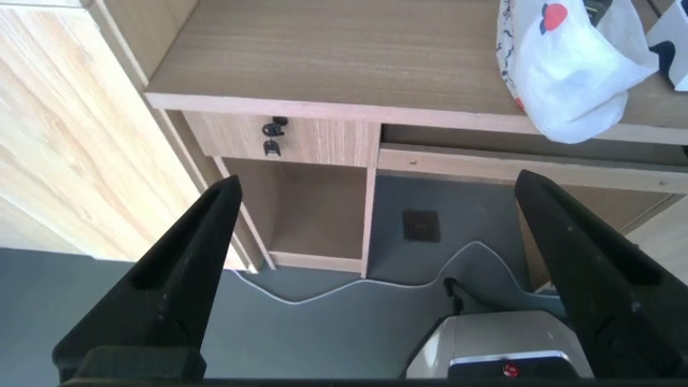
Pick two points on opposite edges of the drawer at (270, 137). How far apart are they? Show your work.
True size ≈ 27.3 cm
Edge pixels: (194, 133), (379, 145)
Apparent size = √((379 − 194)² + (145 − 133)²) = 185 px
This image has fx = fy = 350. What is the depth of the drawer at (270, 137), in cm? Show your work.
Depth = focal length × true size ÷ apparent size = 350 × 27.3 ÷ 185 = 51.6 cm
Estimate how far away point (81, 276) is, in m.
1.010
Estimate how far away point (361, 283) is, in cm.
99.0
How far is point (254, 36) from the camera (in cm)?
51.0
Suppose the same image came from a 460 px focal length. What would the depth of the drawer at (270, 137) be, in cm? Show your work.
Depth = focal length × true size ÷ apparent size = 460 × 27.3 ÷ 185 = 67.9 cm
